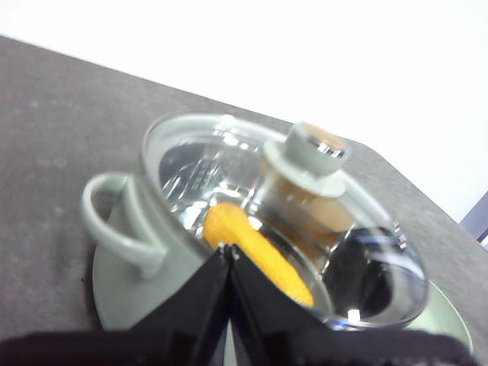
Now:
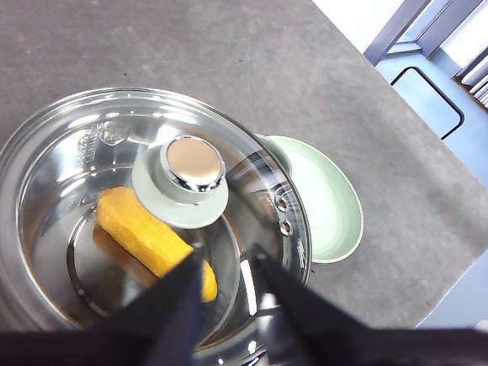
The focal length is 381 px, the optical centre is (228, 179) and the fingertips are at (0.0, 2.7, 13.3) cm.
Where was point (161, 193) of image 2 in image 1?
[291, 162]
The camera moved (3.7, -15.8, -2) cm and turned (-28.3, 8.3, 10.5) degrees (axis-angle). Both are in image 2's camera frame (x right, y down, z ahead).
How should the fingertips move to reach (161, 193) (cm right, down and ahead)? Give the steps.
Same point in image 1: (291, 162)
Lens distortion: small
Without the rotation = (291, 162) rotated by (28.3, -8.3, -10.5) degrees = (216, -54)
Shift in y = -54 - 193 = -247 px
Pixels from centre = -54 - 179 = -233 px
Depth = (focal length · move down - pixels from centre · move ahead) / shift = (381 · (-15.8) - (-233) · (-2)) / (-247) = (-6019.8 - 466) / (-247) = -6485.8 / (-247) = 26.3 cm
Right of the camera = (x - centre x) · depth / focal length = (161 - 228) · 26.3 / 381 = -4.6 cm
Down from the camera = (y - centre y) · depth / focal length = (193 - 179) · 26.3 / 381 = 1.0 cm
Offset = (right, down, depth) - fingertips = (-4.6, 1.0, 26.3) - (0.0, 2.7, 13.3) = (-4.6, -1.7, 13.0) cm
Between the fingers? no
